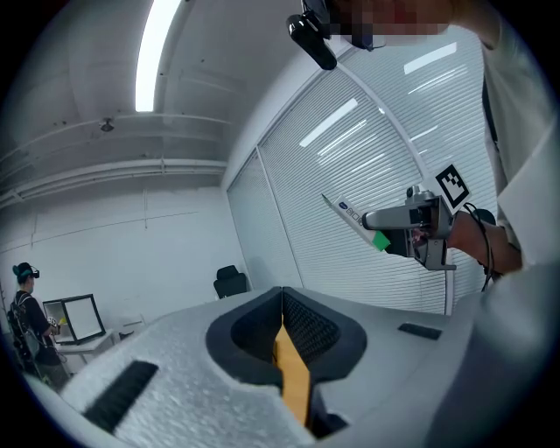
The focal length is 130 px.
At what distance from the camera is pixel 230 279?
190.7 centimetres

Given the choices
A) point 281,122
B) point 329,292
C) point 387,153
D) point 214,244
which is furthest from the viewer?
point 214,244

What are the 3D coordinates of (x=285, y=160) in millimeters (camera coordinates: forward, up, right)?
(1162, 581, 49)

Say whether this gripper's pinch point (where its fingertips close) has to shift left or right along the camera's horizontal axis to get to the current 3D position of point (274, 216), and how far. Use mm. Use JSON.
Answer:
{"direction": "left", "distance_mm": 72}

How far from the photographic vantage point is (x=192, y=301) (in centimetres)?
159.1

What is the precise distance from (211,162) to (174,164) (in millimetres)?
565

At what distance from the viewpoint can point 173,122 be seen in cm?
152.5

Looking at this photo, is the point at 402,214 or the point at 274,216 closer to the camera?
the point at 402,214

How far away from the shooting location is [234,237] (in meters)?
2.164

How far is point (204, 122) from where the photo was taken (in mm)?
1854

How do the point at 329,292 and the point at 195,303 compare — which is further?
the point at 195,303

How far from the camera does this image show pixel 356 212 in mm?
171

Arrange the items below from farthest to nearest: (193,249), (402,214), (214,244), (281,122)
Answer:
(214,244), (193,249), (281,122), (402,214)

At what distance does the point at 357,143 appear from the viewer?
2.335ft

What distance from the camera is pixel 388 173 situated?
62.2cm

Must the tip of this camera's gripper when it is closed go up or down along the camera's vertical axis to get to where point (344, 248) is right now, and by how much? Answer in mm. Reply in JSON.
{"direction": "down", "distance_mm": 132}

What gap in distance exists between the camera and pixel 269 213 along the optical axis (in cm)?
143.2

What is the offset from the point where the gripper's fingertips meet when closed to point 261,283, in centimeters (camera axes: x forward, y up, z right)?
(168.1, -81.4, -28.4)

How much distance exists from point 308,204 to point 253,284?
1622 millimetres

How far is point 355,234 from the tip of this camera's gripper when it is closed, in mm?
851

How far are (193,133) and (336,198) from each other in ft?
8.070

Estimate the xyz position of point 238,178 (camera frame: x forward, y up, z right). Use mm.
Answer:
(1854, 665, -622)

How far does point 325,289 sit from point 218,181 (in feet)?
8.488

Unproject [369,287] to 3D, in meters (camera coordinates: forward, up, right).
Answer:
(0.750, -0.442, 0.609)

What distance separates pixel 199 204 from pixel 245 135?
1392mm

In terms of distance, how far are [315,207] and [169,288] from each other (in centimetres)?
220.2

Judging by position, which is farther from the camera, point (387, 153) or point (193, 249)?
point (193, 249)
